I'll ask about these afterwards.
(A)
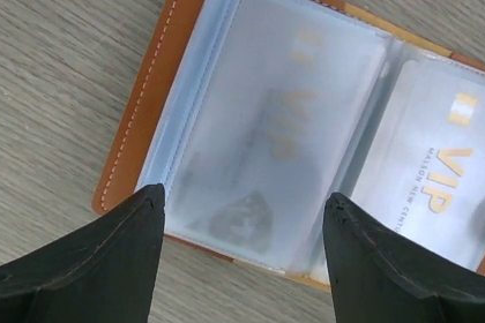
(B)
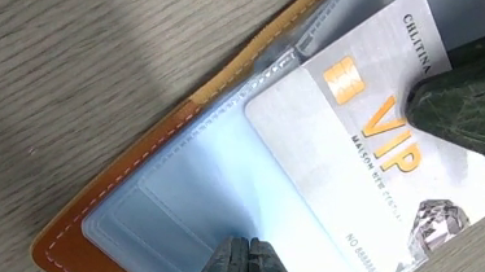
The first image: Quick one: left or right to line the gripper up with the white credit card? right
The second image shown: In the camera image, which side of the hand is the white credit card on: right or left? right
